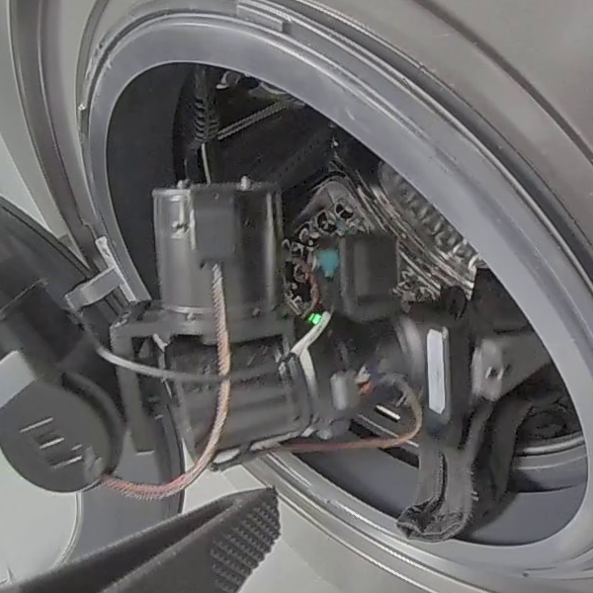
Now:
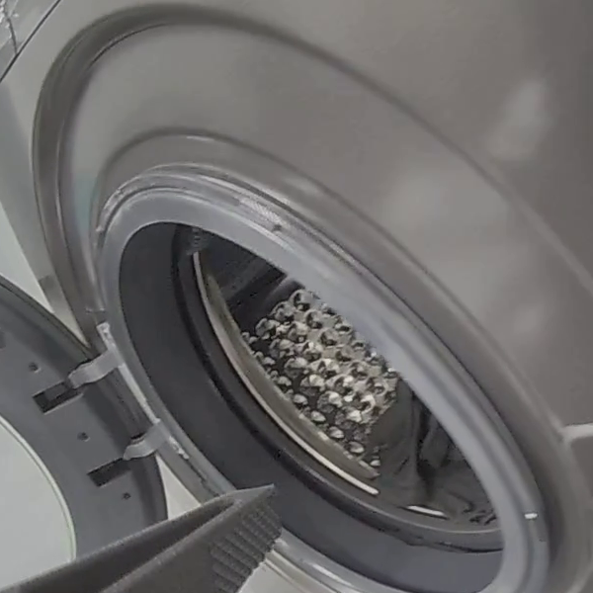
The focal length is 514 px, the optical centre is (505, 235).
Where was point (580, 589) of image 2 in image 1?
out of view
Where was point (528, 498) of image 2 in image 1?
out of view
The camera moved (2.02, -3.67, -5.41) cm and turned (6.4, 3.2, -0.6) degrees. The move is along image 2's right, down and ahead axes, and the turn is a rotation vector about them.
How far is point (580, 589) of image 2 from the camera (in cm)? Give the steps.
In image 1: out of view, so can't triangulate
Depth by eye ≈ 21.6 cm
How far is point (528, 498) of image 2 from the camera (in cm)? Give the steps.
In image 1: out of view, so can't triangulate
Depth by eye ≈ 19.4 cm
